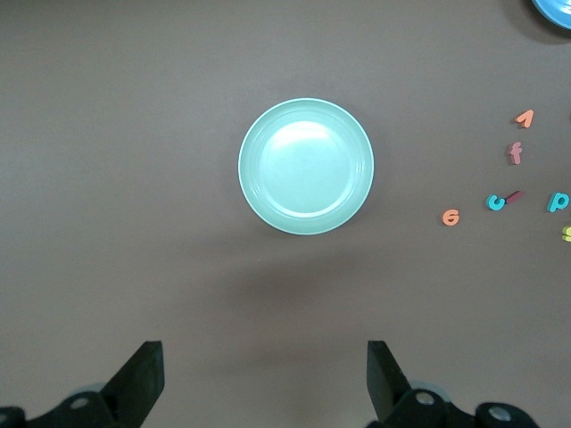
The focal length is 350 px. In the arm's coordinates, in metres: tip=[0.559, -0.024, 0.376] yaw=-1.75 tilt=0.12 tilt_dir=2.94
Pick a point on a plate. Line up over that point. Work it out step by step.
Plate: pixel (306, 152)
Where the gripper would land: (282, 209)
Offset right in the image: about 0.038 m
Offset up in the image: about 0.085 m
Image right, in the arm's axes = (cos(yaw), sin(yaw)) = (cos(-1.75), sin(-1.75)) = (-0.178, -0.984)
Image up, in the arm's axes = (-sin(yaw), cos(yaw)) = (0.984, -0.178)
Move = offset right * image right + offset up * image up = 0.038 * (-0.178, -0.984) + 0.085 * (0.984, -0.178) = (0.077, -0.053) m
Target = tip + move = (0.559, -0.024) + (0.077, -0.053) = (0.636, -0.077) m
Distance to move = sqrt(0.077^2 + (-0.053)^2) = 0.093 m
Lined up to begin with (within 0.02 m)? 0.093 >= 0.02, so no
